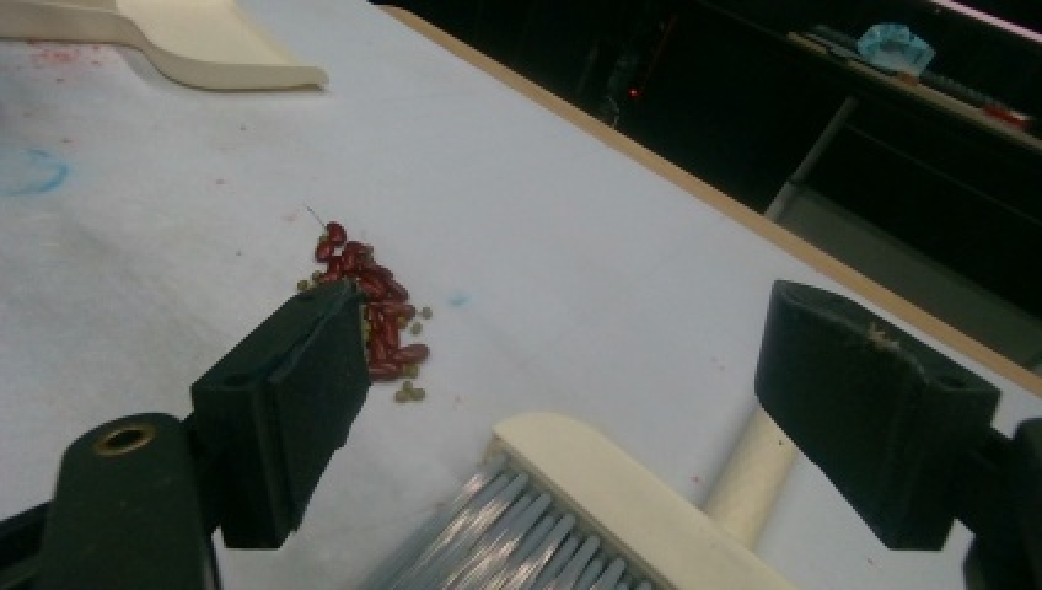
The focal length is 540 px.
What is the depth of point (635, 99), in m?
1.928
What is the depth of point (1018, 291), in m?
1.343
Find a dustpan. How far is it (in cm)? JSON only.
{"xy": [200, 40], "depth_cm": 38.9}
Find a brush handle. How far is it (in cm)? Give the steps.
Position in the image: (748, 487)
Edge pixels: (728, 464), (781, 490)
Span in pixels = √((781 − 728)² + (490 − 464)²) = 59 px
True span ≈ 2.4 cm
Depth = focal length × true span ÷ span in pixels = 540 × 2.4 ÷ 59 = 22.0 cm
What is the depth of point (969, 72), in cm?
125.0
